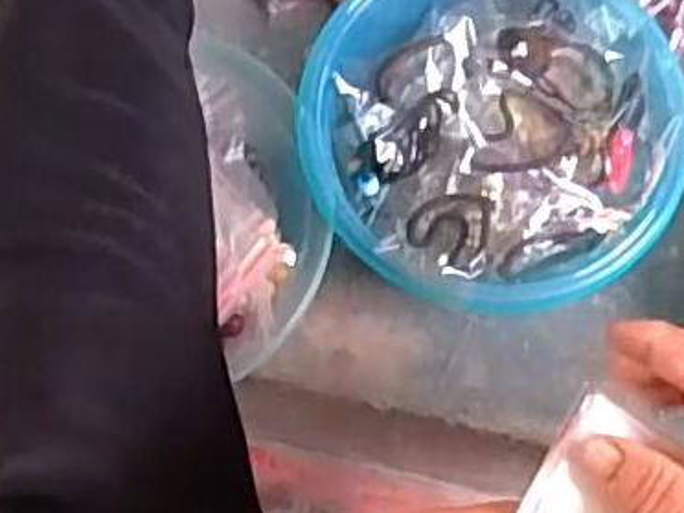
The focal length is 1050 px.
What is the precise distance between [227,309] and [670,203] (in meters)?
0.26

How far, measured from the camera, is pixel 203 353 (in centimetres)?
50.1

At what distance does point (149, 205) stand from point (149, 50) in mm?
100

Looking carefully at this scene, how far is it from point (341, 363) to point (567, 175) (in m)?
0.17

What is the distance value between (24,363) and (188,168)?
0.472ft

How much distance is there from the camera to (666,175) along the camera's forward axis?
1.944ft

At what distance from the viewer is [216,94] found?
25.70 inches

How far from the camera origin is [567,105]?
60.6 centimetres

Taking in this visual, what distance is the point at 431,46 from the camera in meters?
0.63

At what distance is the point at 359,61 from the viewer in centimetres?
62.9

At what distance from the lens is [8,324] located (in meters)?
0.46

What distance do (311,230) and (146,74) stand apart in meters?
0.13

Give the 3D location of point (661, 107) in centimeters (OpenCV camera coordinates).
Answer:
(18.4, -8.5, 59.4)

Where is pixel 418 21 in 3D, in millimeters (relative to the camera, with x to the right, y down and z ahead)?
(48, -145, 652)

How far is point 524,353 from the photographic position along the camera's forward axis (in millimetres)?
639

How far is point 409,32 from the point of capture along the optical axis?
65.3cm

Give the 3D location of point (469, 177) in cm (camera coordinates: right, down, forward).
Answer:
(7.3, -4.4, 58.9)

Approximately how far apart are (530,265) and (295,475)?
0.982 ft
